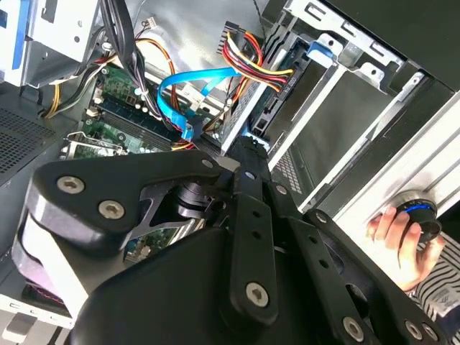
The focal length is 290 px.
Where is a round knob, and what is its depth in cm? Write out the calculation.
Pixel: (415, 203)
Edge pixels: (407, 191), (429, 240)
Span in the image = √((429 - 407)² + (240 - 191)²) = 54 px
Real span ≈ 7.6 cm
Distance = focal length · real span / span in the image = 290 · 7.6 / 54 = 40.8 cm
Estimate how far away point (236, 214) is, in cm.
8.7
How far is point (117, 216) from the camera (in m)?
0.070
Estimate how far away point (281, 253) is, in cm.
9.2
